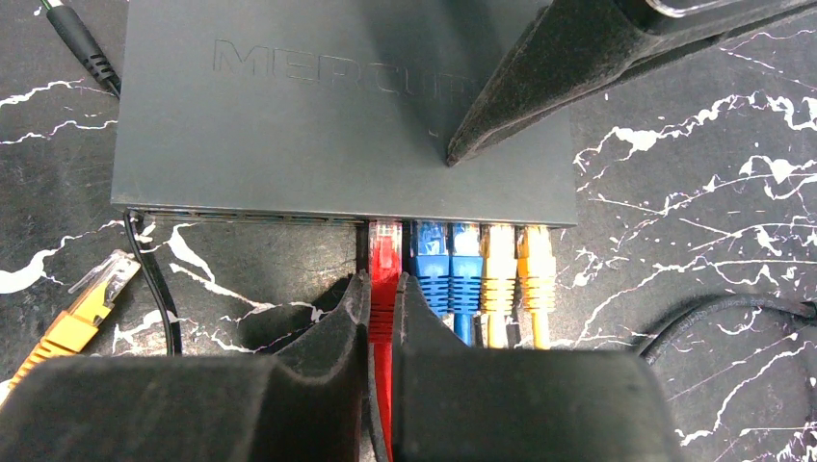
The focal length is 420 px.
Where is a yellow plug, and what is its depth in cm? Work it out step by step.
Position in the image: (537, 260)
Edges: (521, 288), (554, 286)
Size in pixels = √((554 - 521)² + (288 - 286)²) = 33 px
Physical size ≈ 1.3 cm
Distance from the camera = focal length × physical size / size in pixels = 420 × 1.3 / 33 = 16.5 cm
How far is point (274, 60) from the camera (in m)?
0.136
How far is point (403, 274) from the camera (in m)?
0.143
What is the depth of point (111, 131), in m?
0.140
